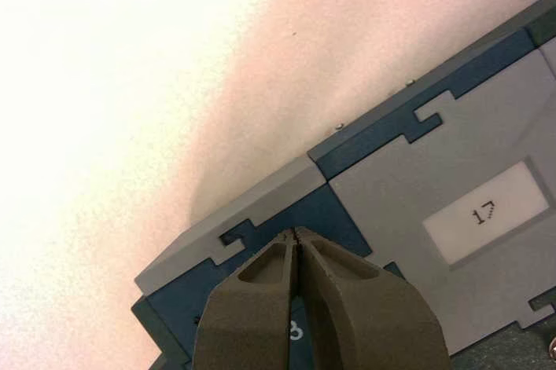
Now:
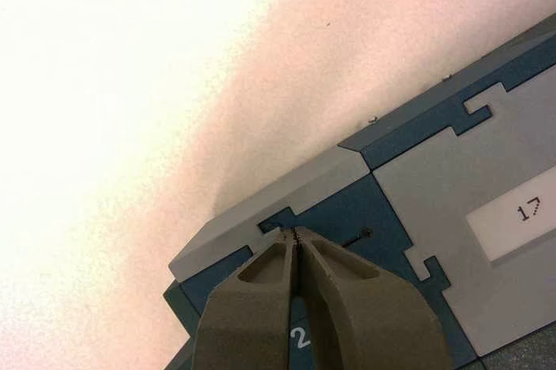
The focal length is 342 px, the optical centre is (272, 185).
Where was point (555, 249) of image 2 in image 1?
[511, 251]
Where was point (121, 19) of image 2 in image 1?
[91, 35]
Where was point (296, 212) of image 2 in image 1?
[255, 224]
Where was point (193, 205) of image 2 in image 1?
[170, 216]
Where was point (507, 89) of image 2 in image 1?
[456, 97]
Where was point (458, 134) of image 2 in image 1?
[410, 142]
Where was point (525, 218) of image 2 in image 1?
[481, 222]
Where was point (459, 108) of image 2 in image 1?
[410, 116]
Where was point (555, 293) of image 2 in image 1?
[513, 294]
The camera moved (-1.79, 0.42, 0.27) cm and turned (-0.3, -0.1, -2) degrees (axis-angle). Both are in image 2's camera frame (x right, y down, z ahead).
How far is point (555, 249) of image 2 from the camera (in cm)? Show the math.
In image 1: (511, 251)
Lens distortion: small
Corrected for the turn = (511, 251) rotated by (0.3, 0.1, 2) degrees = (509, 258)
Parallax in x = 509 − 555 = -46 px
Pixels from centre = 509 − 272 = 237 px
Depth = (focal length × move right − pixels from centre × move ahead) / parallax = (342 × (-1.79) − 237 × 0.27) / (-46) = (-612.18 − 63.99) / (-46) = -676.17 / (-46) = 14.7 cm
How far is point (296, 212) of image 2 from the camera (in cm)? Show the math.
In image 1: (255, 224)
Lens distortion: small
Corrected for the turn = (255, 224) rotated by (0.3, 0.1, 2) degrees = (254, 222)
Parallax in x = 254 − 296 = -42 px
Pixels from centre = 254 − 272 = -18 px
Depth = (focal length × move right − pixels from centre × move ahead) / parallax = (342 × (-1.79) − (-18) × 0.27) / (-42) = (-612.18 − (-4.86)) / (-42) = -607.32 / (-42) = 14.5 cm
